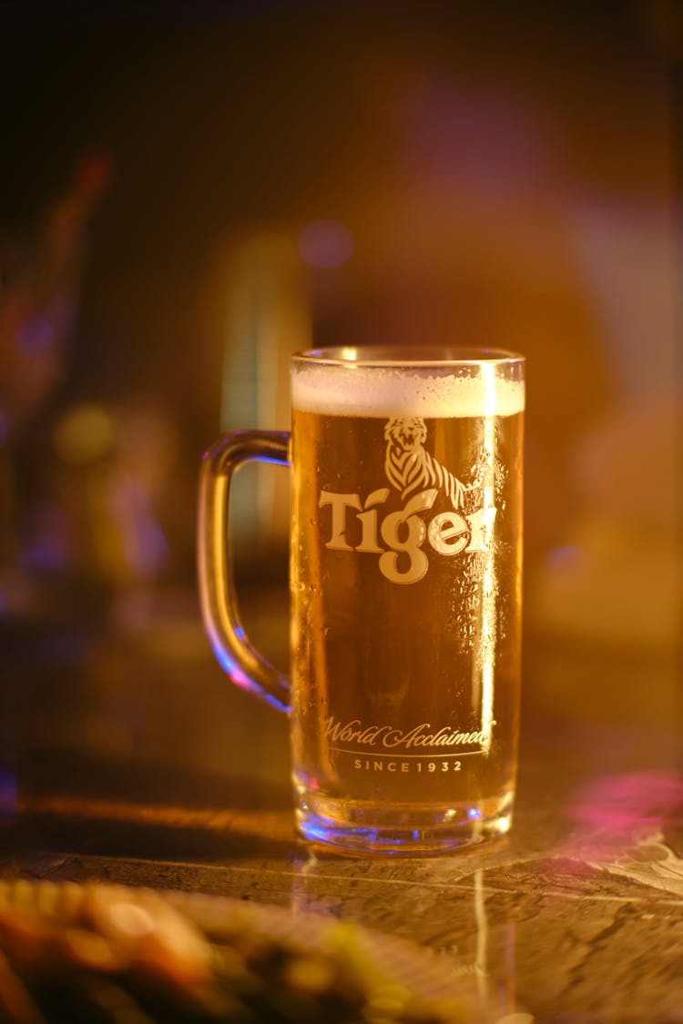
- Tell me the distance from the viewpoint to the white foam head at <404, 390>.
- 25.8 inches
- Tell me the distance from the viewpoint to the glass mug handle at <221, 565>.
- 28.5 inches
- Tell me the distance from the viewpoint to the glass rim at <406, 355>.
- 28.7 inches
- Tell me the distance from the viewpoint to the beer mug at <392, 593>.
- 25.9 inches
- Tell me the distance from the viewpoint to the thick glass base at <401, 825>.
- 26.4 inches
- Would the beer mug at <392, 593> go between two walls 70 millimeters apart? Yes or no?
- no
